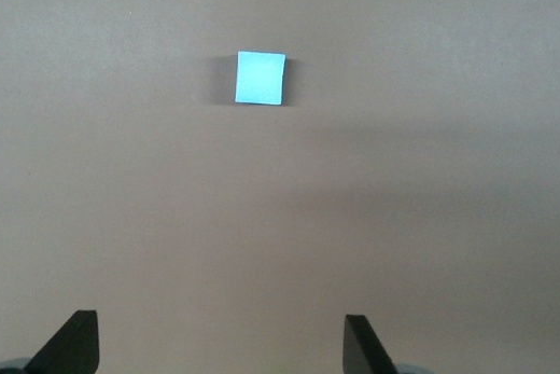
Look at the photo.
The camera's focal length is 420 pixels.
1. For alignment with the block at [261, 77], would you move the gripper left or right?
right
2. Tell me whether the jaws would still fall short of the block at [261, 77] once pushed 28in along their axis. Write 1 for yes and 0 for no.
0
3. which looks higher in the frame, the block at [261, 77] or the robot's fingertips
the block at [261, 77]
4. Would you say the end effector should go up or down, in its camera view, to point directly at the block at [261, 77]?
up
